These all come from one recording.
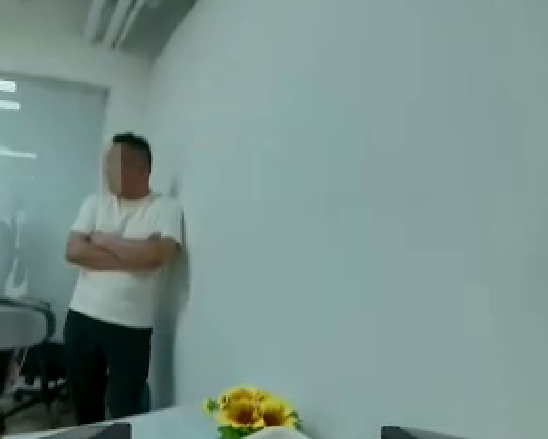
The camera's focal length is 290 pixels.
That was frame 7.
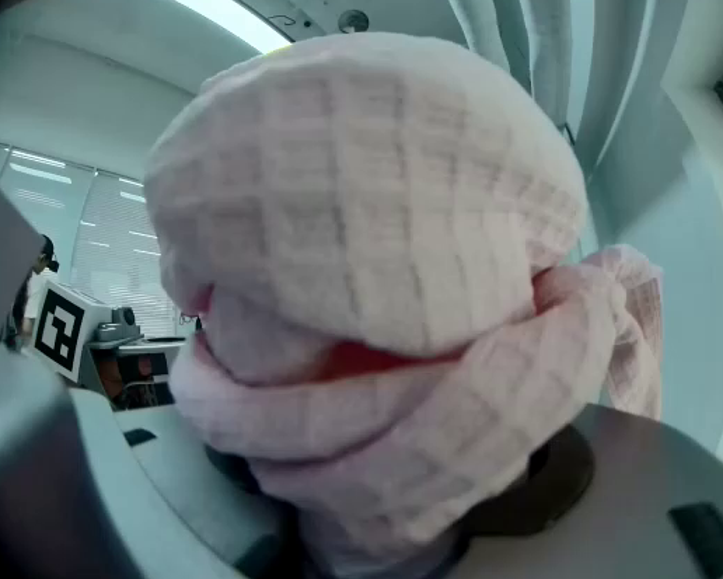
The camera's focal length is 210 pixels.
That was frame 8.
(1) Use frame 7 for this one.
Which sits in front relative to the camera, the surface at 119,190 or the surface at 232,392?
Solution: the surface at 232,392
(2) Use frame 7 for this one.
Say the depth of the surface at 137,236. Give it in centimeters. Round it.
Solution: 103 cm
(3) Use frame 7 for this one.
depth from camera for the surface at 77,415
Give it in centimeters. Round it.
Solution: 91 cm
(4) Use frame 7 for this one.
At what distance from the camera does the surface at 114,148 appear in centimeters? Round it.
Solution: 109 cm
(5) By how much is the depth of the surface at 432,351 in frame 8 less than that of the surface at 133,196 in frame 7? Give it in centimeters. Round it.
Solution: 103 cm
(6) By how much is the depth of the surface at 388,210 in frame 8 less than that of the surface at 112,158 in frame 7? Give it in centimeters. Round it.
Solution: 102 cm
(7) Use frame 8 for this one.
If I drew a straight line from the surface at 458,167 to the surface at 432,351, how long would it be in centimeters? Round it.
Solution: 7 cm
